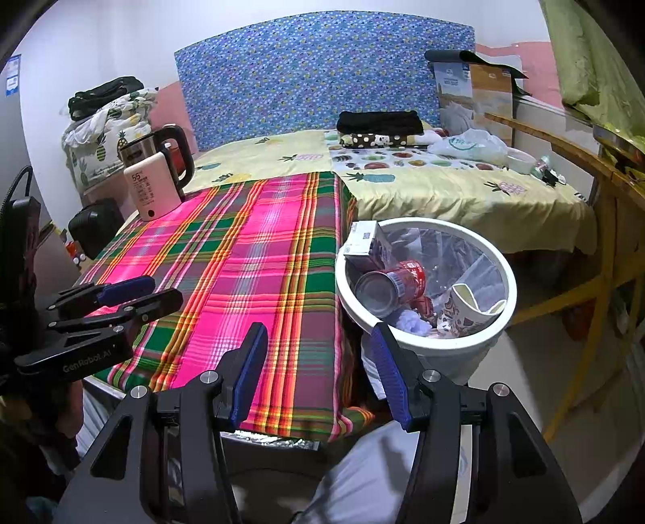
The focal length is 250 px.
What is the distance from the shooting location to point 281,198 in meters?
0.502

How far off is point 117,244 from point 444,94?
64.48 inches

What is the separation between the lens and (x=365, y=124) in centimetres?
104.8

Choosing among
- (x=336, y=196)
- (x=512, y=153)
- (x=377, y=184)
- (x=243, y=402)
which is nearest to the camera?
(x=243, y=402)

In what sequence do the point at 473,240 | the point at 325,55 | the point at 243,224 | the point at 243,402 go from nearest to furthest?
the point at 243,402 < the point at 473,240 < the point at 243,224 < the point at 325,55

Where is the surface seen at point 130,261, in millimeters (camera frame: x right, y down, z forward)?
(-377, -12, 402)

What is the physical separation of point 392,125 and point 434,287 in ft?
3.112

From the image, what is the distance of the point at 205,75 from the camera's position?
44.46 inches

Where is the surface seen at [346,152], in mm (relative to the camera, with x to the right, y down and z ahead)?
(139, -512, 1020)

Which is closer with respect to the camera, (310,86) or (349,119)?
(349,119)

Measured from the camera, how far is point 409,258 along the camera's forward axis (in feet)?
1.321

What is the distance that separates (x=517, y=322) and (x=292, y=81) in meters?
1.648

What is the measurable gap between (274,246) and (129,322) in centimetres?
26.2

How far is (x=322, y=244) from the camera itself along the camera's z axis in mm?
357

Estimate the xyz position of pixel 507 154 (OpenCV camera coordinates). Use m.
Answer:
(0.843, -0.495, 0.762)

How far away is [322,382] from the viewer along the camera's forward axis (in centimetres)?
20.4

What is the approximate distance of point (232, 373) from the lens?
78 mm

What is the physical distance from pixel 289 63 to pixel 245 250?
4.577 ft

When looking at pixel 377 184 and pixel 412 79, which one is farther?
pixel 412 79

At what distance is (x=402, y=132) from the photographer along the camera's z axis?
3.322 ft

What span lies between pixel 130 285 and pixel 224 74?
1615 mm

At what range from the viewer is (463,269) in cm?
35.7

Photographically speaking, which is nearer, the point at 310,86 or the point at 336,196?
the point at 336,196
